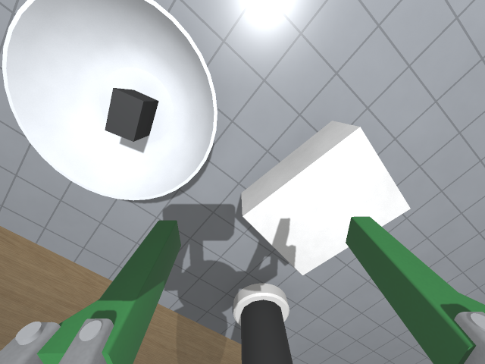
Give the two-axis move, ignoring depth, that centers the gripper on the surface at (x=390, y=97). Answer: right 15.5 centimeters; up 6.3 centimeters
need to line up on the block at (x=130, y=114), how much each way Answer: left 11.2 centimeters; up 4.9 centimeters
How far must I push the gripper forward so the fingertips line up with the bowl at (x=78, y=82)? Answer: 14.1 centimeters
